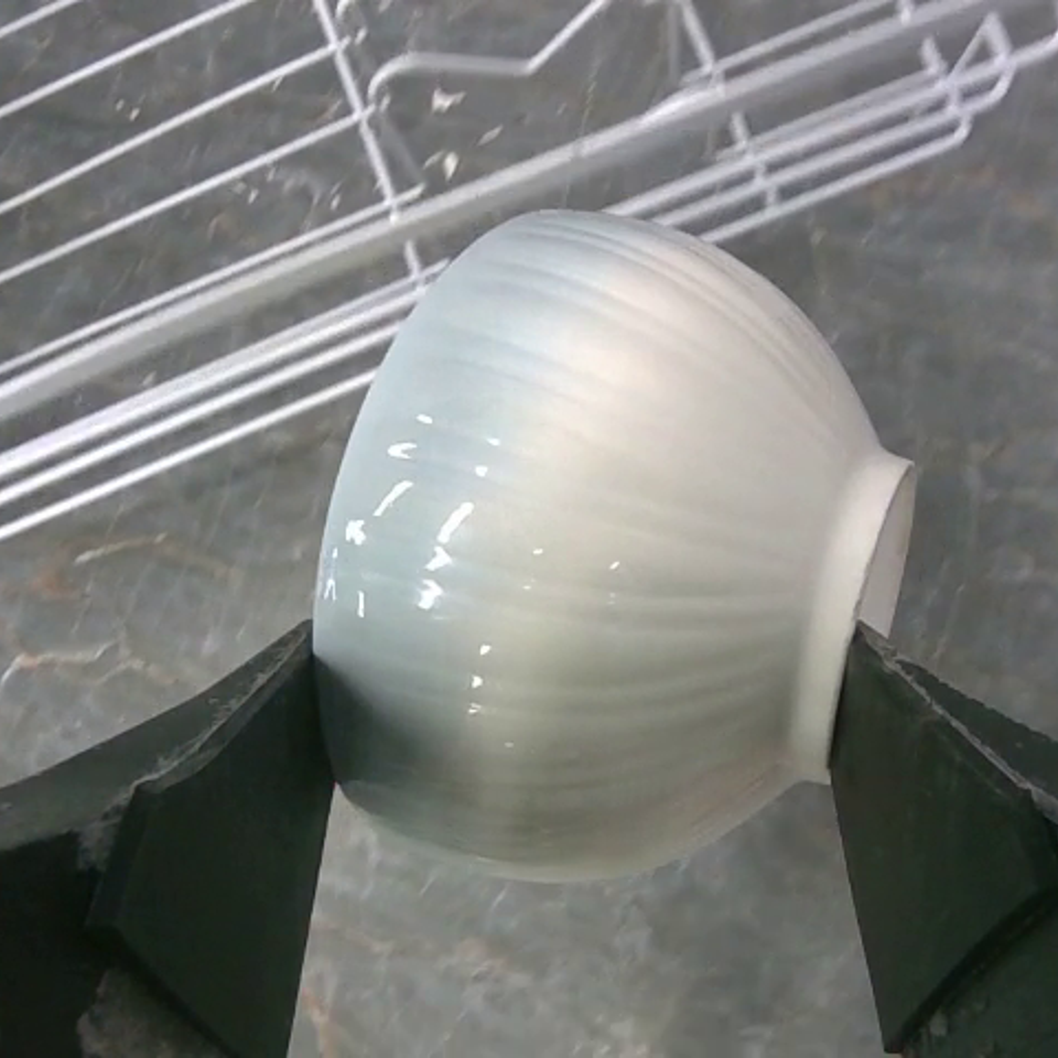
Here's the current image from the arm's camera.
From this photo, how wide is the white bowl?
72 mm
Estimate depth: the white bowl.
117 mm
